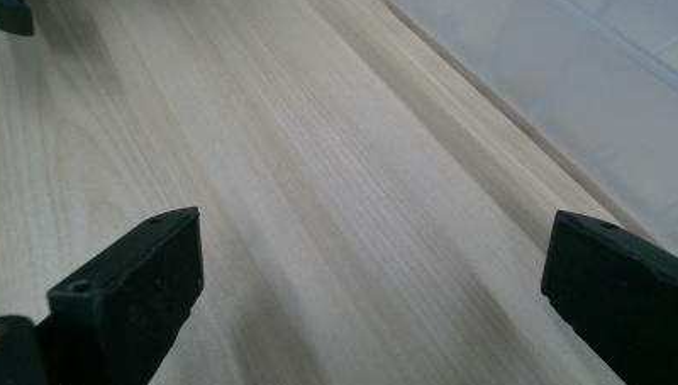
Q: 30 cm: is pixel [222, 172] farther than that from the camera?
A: No.
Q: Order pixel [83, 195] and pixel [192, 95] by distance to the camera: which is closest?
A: Pixel [83, 195].
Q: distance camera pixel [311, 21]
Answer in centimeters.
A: 17.4 cm.
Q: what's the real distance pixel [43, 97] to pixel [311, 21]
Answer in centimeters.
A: 12.0 cm.
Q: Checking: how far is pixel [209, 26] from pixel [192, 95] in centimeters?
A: 4.4 cm.
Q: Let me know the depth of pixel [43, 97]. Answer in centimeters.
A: 15.1 cm.
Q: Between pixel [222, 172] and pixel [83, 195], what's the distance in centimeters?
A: 4.9 cm.
